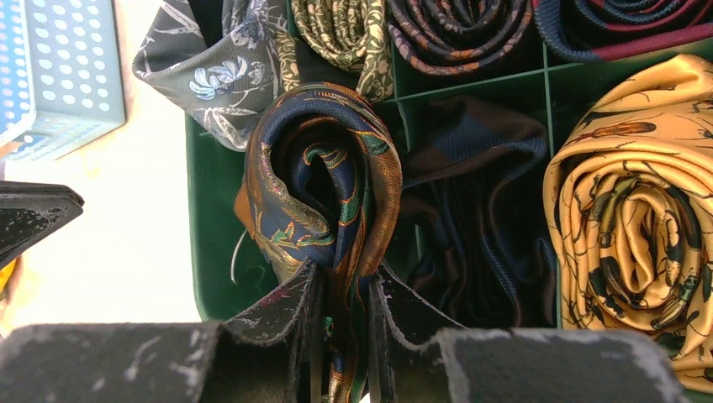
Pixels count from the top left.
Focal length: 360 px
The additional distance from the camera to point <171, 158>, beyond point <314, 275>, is 24.5 centimeters.
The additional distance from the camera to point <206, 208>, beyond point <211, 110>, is 3.8 centimeters.
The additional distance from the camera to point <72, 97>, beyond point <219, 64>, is 17.6 centimeters.
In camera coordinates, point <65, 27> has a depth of 34.6 centimeters.
